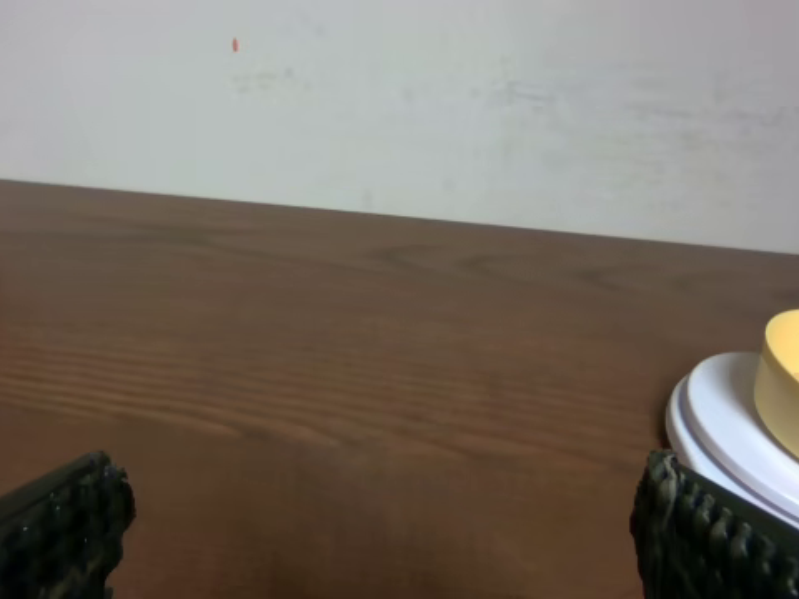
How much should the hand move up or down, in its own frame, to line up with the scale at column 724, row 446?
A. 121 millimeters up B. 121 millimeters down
B

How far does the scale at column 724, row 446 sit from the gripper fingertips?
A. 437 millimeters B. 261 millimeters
B

